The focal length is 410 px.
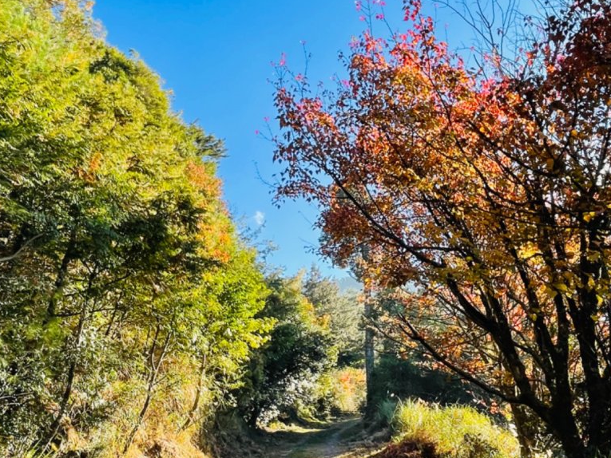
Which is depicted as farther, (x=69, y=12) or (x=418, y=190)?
(x=69, y=12)

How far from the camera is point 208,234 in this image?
11.2m

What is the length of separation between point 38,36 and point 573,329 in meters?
9.08

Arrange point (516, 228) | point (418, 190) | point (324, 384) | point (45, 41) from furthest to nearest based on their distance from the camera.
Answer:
point (324, 384), point (45, 41), point (418, 190), point (516, 228)

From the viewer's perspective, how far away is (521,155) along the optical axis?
3.93 meters

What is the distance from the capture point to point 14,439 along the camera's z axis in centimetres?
718

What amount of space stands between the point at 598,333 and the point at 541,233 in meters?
1.35

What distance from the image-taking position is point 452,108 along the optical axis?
4226 mm

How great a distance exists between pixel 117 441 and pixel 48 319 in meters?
3.52

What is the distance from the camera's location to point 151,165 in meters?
9.72

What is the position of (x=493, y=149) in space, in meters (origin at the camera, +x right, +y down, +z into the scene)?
(1.90, -0.81, 3.97)

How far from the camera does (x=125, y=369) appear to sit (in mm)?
9963

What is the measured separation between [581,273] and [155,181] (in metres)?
8.54

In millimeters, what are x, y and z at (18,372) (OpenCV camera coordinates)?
(-4701, 2349, 7250)

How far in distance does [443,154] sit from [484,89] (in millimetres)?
904

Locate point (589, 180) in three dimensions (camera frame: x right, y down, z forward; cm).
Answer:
(225, -38, 307)

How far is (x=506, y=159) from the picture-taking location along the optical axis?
14.8ft

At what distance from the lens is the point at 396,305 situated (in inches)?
398

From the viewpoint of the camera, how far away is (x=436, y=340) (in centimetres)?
819

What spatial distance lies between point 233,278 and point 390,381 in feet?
37.6

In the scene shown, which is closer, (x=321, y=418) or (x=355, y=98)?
(x=355, y=98)

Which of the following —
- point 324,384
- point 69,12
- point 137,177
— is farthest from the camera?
point 324,384

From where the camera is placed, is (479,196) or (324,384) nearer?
(479,196)
